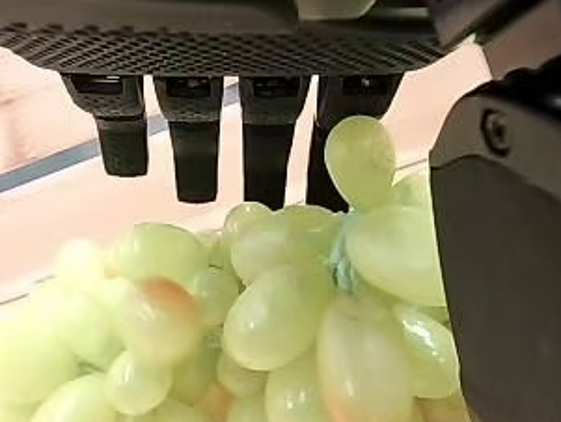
depth of the point at column 450, row 14
Answer in centimeters.
Answer:
About 6.6cm.
depth of the point at column 532, row 221
Answer in centimeters.
Answer:
About 6.5cm.
depth of the point at column 412, row 49
Answer in centimeters.
Answer:
About 7.7cm.
depth of the point at column 485, row 163
Answer in centimeters.
Answer:
About 6.9cm.
depth of the point at column 164, row 238
Answer in centimeters.
Answer:
About 16.1cm.
depth of the point at column 88, row 400
Answer in centimeters.
Answer:
About 15.0cm.
Report the depth value at the point at column 431, row 335. Answer in centimeters.
Answer:
The depth is 14.2cm.
Estimate how far the point at column 450, row 14 lies from the point at column 88, row 400 in the physical scene. Answer in centimeters.
Answer:
Just about 13.3cm.
